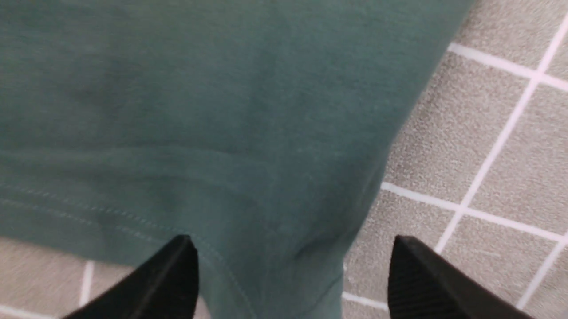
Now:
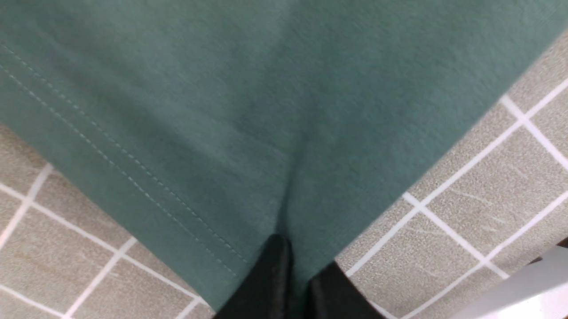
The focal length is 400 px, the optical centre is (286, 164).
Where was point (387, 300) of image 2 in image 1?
out of view
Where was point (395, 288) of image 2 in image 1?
out of view
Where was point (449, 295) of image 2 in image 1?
out of view
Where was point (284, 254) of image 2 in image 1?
on the gripper
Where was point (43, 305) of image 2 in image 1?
out of view
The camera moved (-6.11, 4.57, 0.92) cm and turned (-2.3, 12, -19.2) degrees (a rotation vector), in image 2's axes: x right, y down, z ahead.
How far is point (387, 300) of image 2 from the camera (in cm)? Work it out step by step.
In image 1: out of view, so can't triangulate
Depth ≈ 20.0 cm
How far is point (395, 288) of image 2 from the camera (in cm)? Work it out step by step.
In image 1: out of view, so can't triangulate
Depth ≈ 19.7 cm
